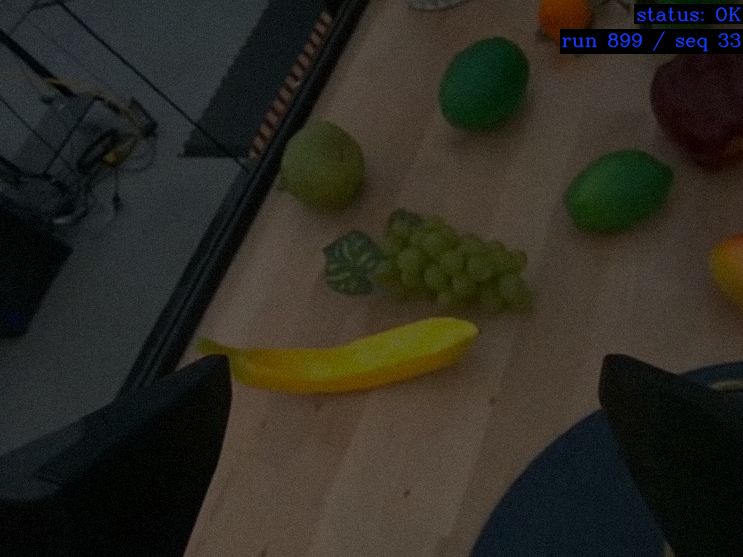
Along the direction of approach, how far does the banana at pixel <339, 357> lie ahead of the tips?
25 cm.
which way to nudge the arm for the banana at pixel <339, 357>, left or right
Left.
